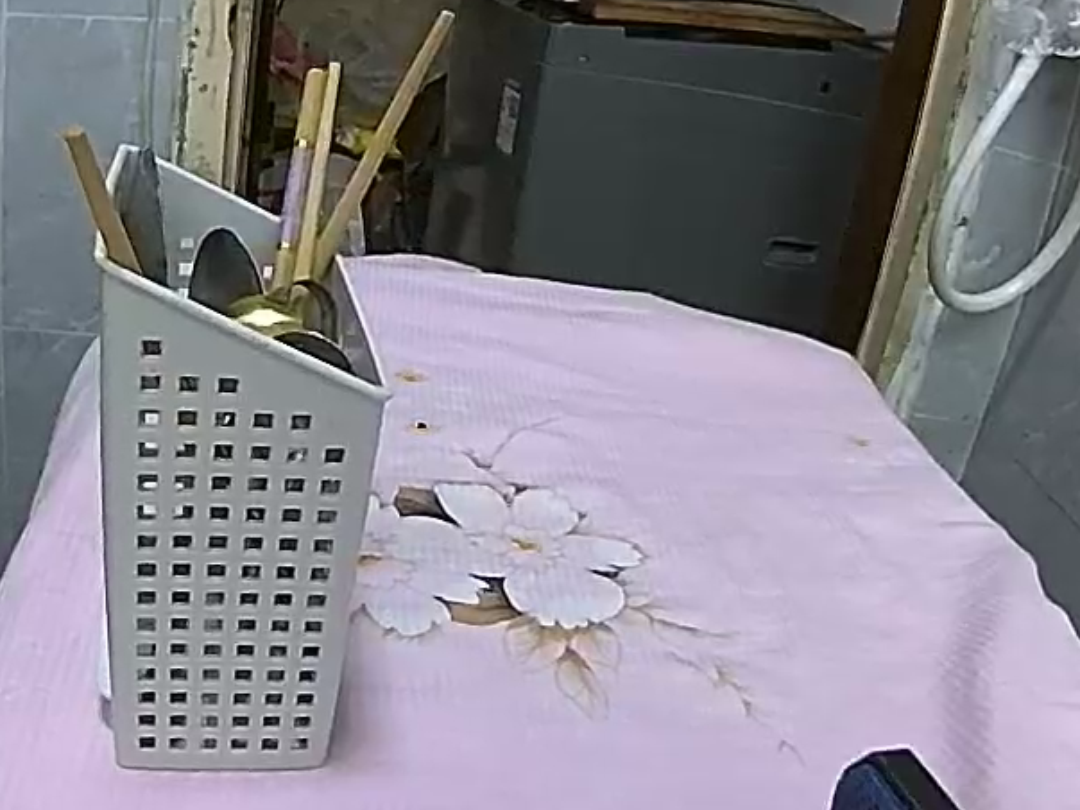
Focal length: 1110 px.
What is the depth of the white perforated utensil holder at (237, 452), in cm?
29.2
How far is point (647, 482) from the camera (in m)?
0.535
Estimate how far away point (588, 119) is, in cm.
129.3
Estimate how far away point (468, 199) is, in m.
1.599
